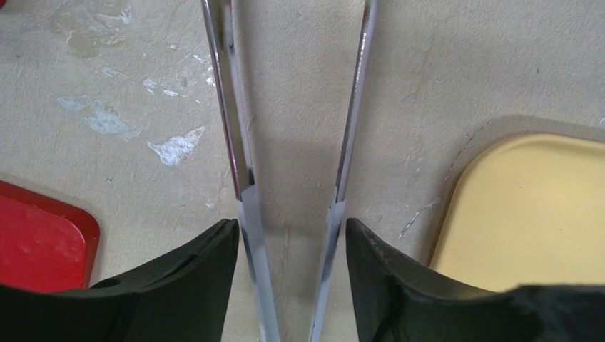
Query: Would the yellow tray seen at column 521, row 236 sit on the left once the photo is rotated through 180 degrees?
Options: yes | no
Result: yes
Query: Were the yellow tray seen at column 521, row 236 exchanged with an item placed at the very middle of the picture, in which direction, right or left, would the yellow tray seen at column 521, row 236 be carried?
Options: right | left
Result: left
